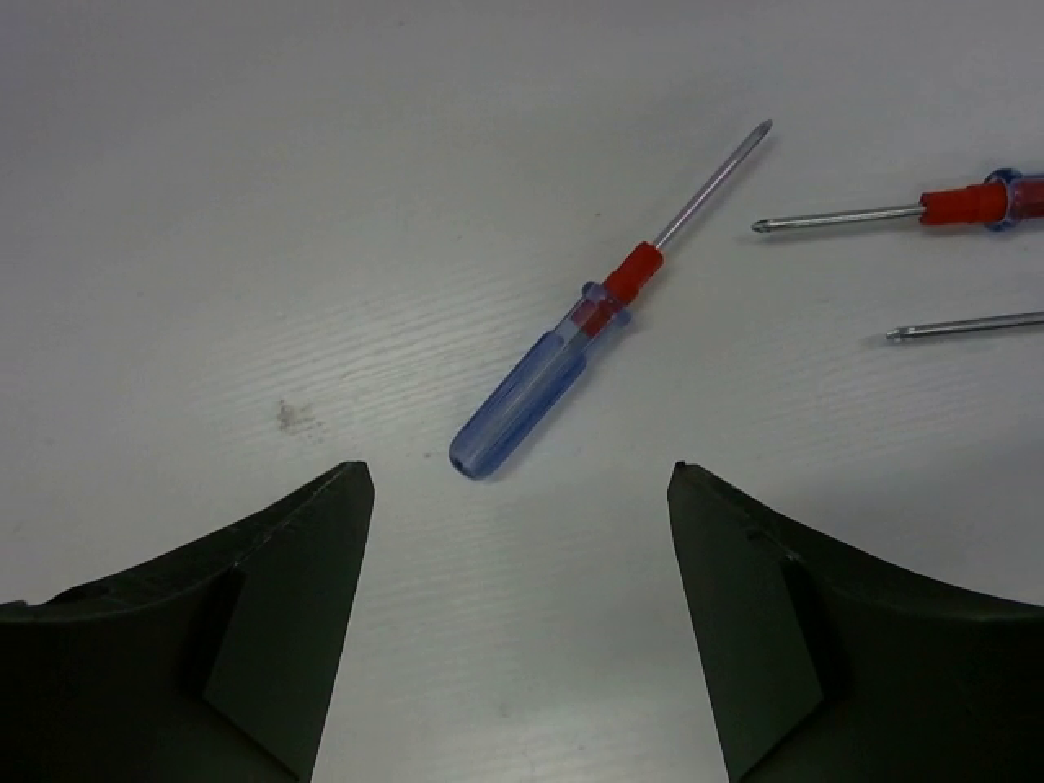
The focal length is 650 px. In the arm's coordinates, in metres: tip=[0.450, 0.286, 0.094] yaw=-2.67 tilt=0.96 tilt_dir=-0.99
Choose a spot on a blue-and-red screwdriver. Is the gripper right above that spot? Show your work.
Blue-and-red screwdriver: pixel (573, 349)
Spot straight below the gripper: (558, 469)
Offset right in the image ≈ 0.007 m
Offset up in the image ≈ 0.041 m
Image right, in the arm's axes = (cos(yaw), sin(yaw)) = (cos(-2.67), sin(-2.67)) = (-0.891, -0.454)
Image up, in the arm's axes = (-sin(yaw), cos(yaw)) = (0.454, -0.891)
Move = offset right * image right + offset up * image up = 0.007 * (-0.891, -0.454) + 0.041 * (0.454, -0.891) = (0.012, -0.040) m
Target = tip + move = (0.450, 0.286) + (0.012, -0.040) = (0.462, 0.246) m
Distance to move = sqrt(0.012^2 + (-0.040)^2) = 0.042 m
Lined up (within 0.02 m)? 0.042 >= 0.02, so no
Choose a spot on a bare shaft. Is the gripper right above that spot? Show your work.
Bare shaft: pixel (973, 328)
Spot straight below the gripper: (558, 469)
Offset right in the image ≈ 0.141 m
Offset up in the image ≈ 0.046 m
Image right, in the arm's axes = (cos(yaw), sin(yaw)) = (cos(-2.67), sin(-2.67)) = (-0.891, -0.454)
Image up, in the arm's axes = (-sin(yaw), cos(yaw)) = (0.454, -0.891)
Move = offset right * image right + offset up * image up = 0.141 * (-0.891, -0.454) + 0.046 * (0.454, -0.891) = (-0.105, -0.105) m
Target = tip + move = (0.450, 0.286) + (-0.105, -0.105) = (0.345, 0.181) m
Distance to move = sqrt((-0.105)^2 + (-0.105)^2) = 0.148 m
Lined up (within 0.02 m)? 0.148 >= 0.02, so no
